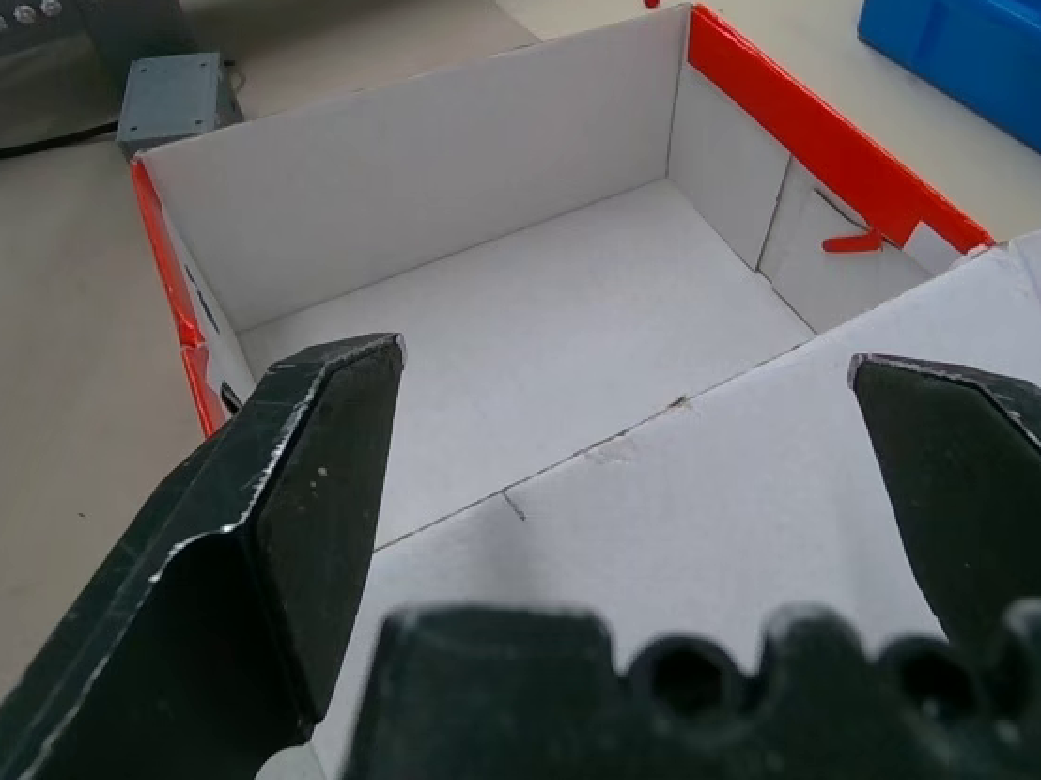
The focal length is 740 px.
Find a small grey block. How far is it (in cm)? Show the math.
Pixel: (177, 93)
Opposite edges: (121, 114), (227, 77)
Apparent size = √((227 - 121)² + (114 - 77)²) = 112 px
Real size ≈ 4.6 cm
Depth = focal length · real size / apparent size = 740 · 4.6 / 112 = 30.4 cm
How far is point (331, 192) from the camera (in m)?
0.253
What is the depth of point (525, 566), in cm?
13.5
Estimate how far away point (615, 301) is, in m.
0.292
